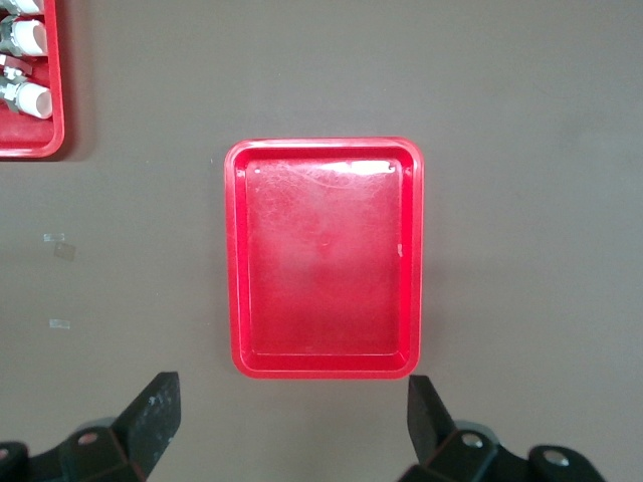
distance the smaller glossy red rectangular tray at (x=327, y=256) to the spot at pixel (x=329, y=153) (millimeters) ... 144
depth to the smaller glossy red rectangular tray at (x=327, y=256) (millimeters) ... 557
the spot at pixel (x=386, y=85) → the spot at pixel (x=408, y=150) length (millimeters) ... 98
